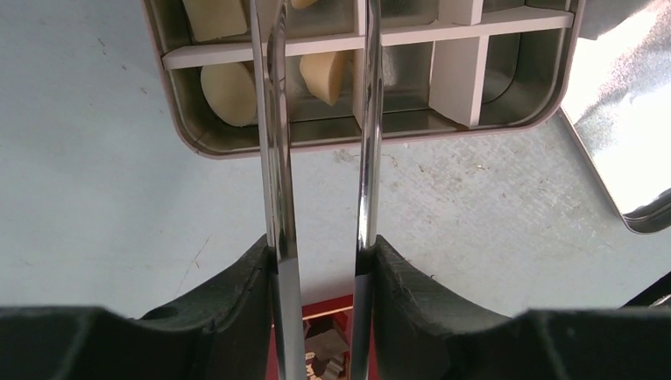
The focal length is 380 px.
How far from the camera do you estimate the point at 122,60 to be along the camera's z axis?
213mm

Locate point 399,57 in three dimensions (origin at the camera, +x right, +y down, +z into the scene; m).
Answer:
(0.037, -0.076, 0.216)

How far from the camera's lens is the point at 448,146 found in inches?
9.57

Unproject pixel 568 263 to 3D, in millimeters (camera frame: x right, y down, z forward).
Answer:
(178, 56, 289)

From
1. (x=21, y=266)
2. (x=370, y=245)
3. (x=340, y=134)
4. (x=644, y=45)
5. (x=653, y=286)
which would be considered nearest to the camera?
(x=370, y=245)

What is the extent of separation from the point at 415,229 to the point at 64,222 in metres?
0.249

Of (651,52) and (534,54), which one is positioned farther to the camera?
(651,52)

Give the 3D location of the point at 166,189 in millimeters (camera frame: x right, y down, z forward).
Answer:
(-113, 0, 250)

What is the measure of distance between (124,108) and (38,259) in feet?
0.475

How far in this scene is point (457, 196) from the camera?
0.260 m

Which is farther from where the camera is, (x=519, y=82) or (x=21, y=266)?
(x=21, y=266)

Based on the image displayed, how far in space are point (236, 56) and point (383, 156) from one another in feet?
0.378

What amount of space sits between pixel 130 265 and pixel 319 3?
22.6cm

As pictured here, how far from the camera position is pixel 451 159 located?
24.7 cm

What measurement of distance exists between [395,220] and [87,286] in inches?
9.49

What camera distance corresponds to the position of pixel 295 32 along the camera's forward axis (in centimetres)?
20.5

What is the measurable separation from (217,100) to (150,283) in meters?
0.165

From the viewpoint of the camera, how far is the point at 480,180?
25.5 cm

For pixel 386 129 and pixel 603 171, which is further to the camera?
pixel 603 171

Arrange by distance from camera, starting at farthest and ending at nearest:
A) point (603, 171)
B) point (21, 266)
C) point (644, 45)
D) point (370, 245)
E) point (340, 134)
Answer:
point (21, 266) → point (603, 171) → point (644, 45) → point (340, 134) → point (370, 245)

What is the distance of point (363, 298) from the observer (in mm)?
119

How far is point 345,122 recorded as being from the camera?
0.215 m

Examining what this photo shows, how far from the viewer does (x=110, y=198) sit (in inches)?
9.90
